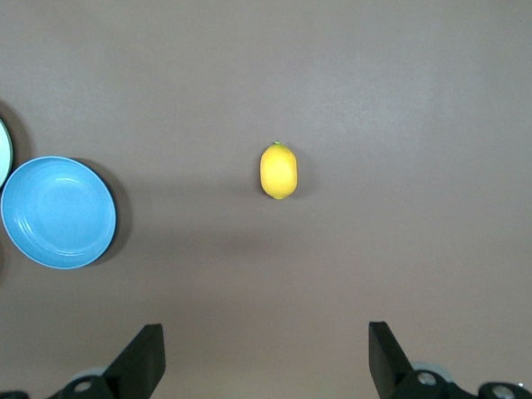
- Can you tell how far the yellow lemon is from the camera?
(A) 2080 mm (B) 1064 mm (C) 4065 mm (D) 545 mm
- (D)
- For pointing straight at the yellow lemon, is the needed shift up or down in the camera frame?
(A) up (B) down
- (A)
